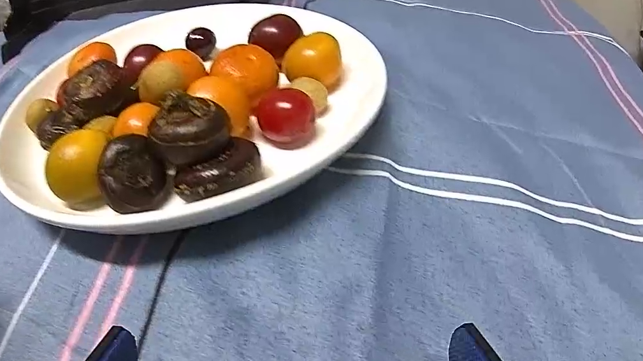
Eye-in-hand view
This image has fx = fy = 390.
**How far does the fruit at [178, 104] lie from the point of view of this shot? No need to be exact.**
6in

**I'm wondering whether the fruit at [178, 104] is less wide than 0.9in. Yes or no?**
No

